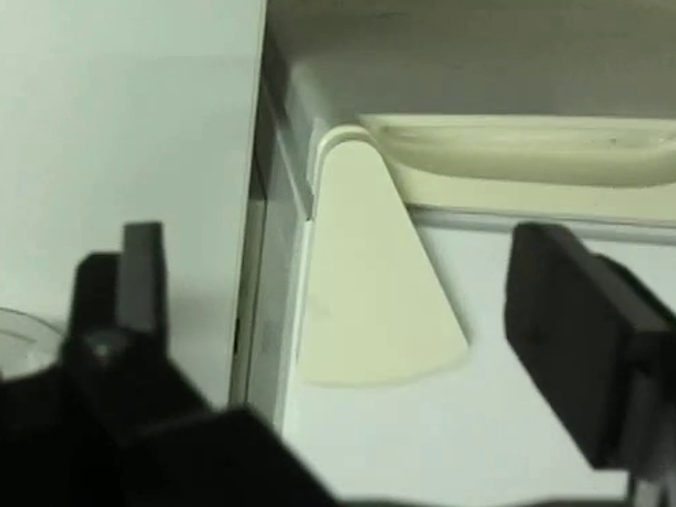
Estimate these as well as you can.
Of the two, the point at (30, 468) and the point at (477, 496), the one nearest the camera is the point at (30, 468).
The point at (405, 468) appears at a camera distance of 18.7 inches.
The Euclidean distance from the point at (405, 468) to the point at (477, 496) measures 1.4 inches.
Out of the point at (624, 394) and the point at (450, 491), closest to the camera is the point at (624, 394).
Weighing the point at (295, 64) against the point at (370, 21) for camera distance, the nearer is the point at (295, 64).
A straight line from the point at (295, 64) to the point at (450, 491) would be 9.0 inches long.
